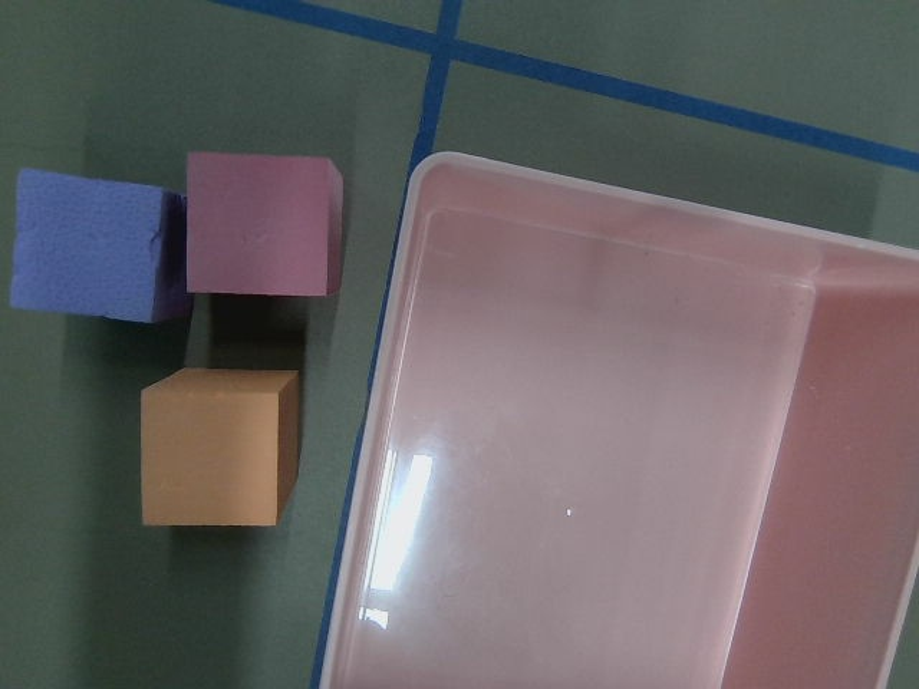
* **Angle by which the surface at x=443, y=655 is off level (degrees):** 1
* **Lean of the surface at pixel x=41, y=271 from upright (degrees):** 89
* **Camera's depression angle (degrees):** 81
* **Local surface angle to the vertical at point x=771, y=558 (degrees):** 7
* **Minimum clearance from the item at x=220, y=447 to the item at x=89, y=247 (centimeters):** 3
